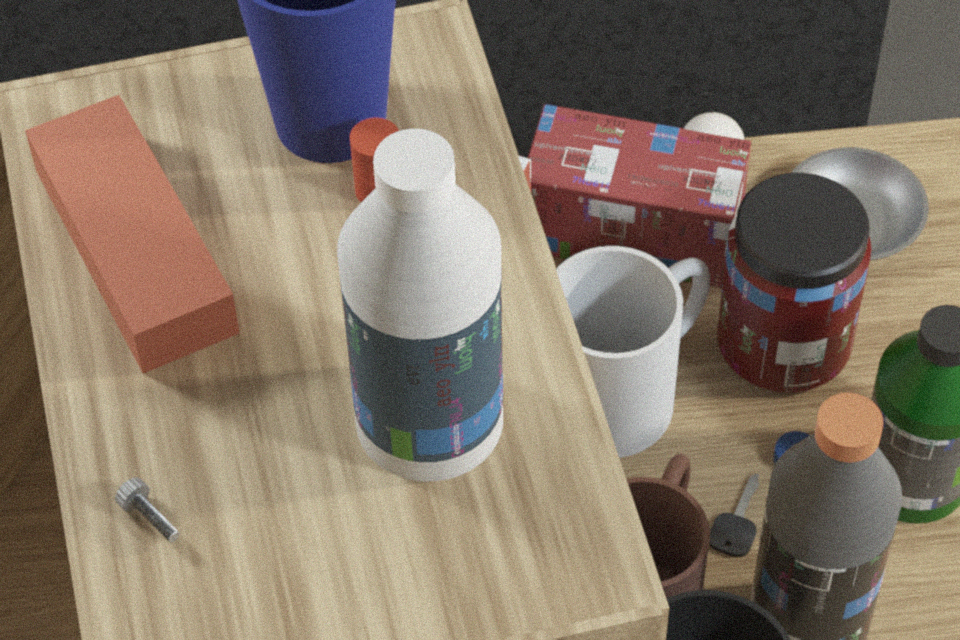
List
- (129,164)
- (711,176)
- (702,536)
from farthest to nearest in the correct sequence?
(711,176)
(702,536)
(129,164)

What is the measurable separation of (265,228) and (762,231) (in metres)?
0.311

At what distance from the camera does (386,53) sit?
1037 mm

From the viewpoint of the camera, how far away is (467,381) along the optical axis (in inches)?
36.33

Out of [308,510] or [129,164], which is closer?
[308,510]

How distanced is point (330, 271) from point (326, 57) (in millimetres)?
99

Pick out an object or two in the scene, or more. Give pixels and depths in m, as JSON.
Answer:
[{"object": "box", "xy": [636, 187], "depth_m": 1.317}]

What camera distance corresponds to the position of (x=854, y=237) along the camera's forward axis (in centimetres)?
123.5

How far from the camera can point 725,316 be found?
129.4 centimetres

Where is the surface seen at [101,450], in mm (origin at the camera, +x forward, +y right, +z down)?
(986, -163, 56)

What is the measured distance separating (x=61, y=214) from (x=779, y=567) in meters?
0.388

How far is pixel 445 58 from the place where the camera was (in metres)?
1.116

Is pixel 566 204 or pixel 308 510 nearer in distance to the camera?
pixel 308 510

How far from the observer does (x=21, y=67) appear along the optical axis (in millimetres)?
1769

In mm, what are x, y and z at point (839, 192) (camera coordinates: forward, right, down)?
(1254, 197, -70)

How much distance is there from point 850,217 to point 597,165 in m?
0.161

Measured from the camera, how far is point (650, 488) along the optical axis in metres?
1.183

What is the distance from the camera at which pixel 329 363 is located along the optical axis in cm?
101.1
